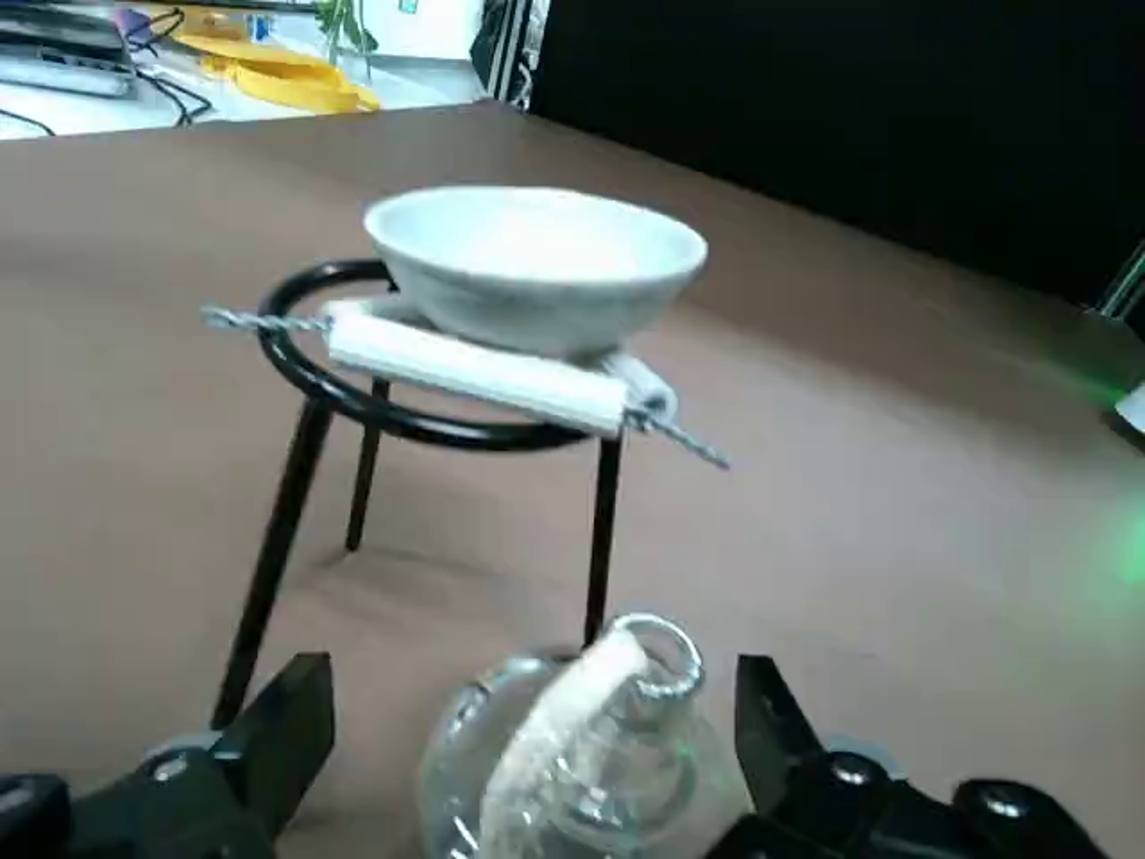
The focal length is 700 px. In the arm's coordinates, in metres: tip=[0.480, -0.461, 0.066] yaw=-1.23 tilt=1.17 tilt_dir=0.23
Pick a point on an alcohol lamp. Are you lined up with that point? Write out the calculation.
Alcohol lamp: at (584, 772)
Spot straight below the gripper: (538, 664)
Gap right in the picture ≈ 0.009 m
Gap up in the picture ≈ -0.028 m
Picture right, in the arm's axes = (cos(yaw), sin(yaw)) = (cos(-1.23), sin(-1.23)) = (0.334, -0.942)
Picture up, in the arm's axes = (-sin(yaw), cos(yaw)) = (0.942, 0.334)
Move = gap right * picture right + gap up * picture up = 0.009 * (0.334, -0.942) + (-0.028) * (0.942, 0.334) = (-0.023, -0.018) m
Target = tip + move = (0.480, -0.461) + (-0.023, -0.018) = (0.457, -0.479) m
Distance to move = sqrt((-0.023)^2 + (-0.018)^2) = 0.029 m
Lined up (within 0.02 m)? 0.029 >= 0.02, so no
